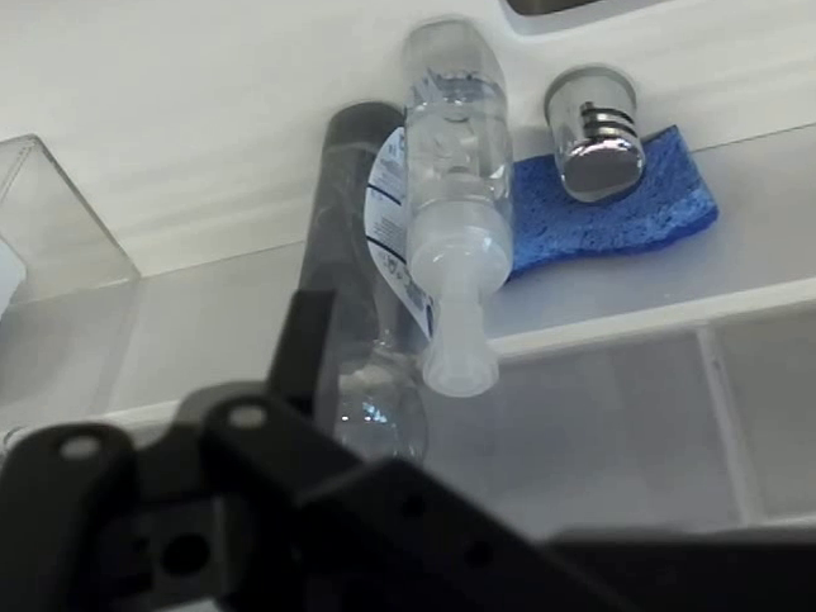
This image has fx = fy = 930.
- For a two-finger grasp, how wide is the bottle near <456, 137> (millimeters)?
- 41 mm
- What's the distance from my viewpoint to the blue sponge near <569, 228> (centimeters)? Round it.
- 44 cm
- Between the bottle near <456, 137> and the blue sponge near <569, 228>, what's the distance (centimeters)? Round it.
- 8 cm
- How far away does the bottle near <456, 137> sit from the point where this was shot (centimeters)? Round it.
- 40 cm
